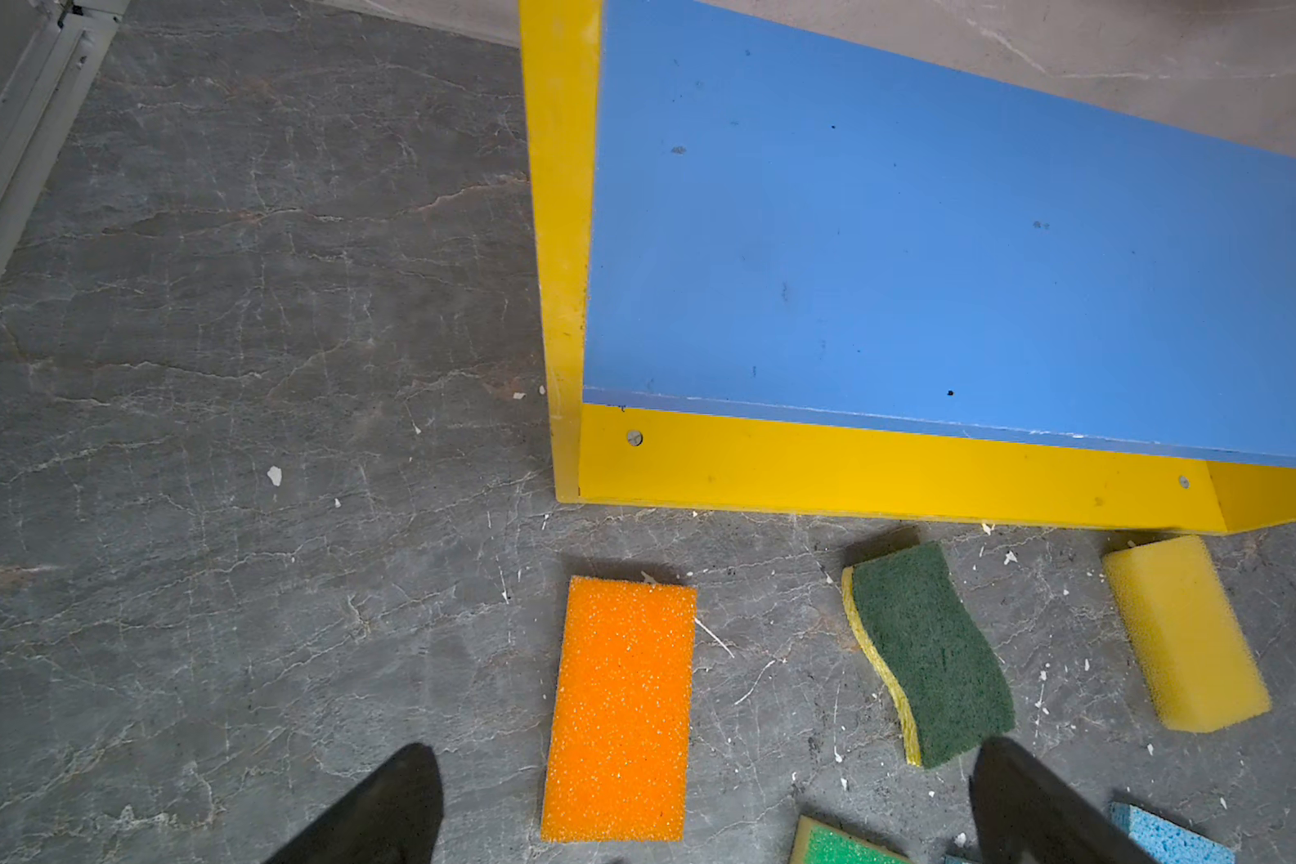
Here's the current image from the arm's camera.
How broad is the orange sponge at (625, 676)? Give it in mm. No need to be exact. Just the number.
67
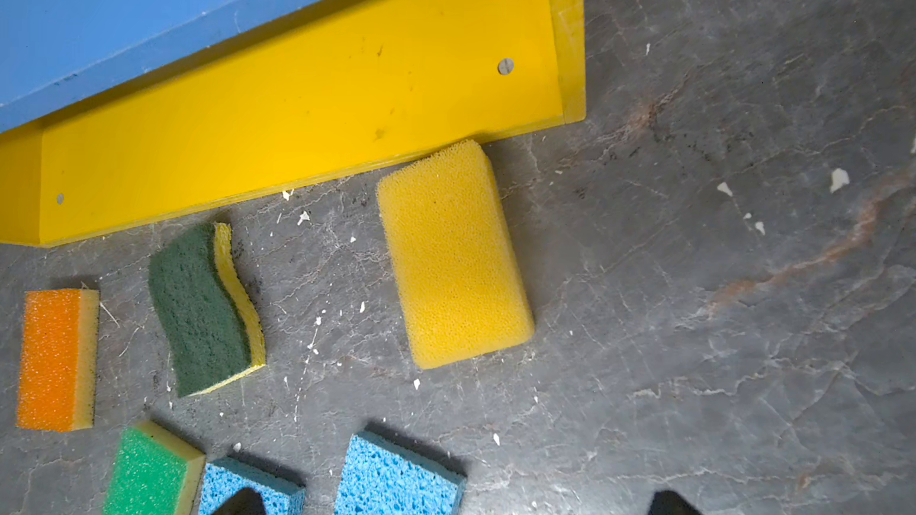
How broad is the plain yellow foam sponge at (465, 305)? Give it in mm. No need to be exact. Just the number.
71
